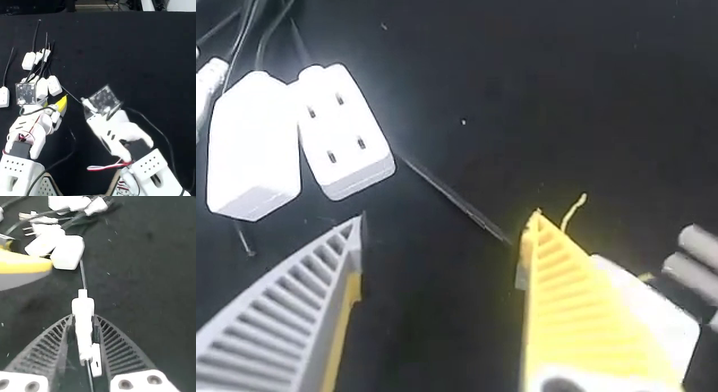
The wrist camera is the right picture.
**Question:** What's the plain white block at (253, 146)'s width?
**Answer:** 3.3 cm.

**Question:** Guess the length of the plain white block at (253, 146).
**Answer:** 6.0 cm.

